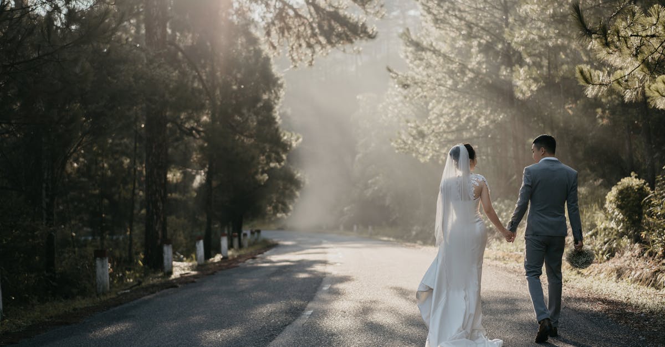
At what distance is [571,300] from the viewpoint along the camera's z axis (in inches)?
322

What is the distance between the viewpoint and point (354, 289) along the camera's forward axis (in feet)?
32.0

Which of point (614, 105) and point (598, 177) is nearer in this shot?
point (614, 105)

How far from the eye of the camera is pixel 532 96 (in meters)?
19.4

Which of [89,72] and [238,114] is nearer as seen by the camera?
[89,72]

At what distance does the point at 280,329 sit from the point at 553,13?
8910 mm

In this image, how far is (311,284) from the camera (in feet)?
35.1

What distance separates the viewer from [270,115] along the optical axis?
2592 cm

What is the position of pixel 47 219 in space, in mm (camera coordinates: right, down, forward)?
(-6311, 1032, 12062)

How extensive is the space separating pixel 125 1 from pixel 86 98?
8.40ft

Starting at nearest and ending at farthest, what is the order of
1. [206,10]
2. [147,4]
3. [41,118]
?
[41,118] → [147,4] → [206,10]

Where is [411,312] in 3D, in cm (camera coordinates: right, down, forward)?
(106, 187, 732)

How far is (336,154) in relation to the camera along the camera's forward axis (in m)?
78.2

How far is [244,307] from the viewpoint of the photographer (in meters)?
8.00

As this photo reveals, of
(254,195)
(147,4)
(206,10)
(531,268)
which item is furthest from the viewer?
(254,195)

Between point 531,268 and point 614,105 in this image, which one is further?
point 614,105

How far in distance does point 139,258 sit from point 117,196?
7.81m

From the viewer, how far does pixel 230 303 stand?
848 centimetres

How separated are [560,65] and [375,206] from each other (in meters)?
43.2

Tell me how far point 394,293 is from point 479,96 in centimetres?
1414

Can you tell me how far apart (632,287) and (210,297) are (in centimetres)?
695

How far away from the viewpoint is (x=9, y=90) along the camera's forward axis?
8.95m

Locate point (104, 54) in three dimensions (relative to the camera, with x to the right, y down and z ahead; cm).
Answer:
(-449, -234, 1070)
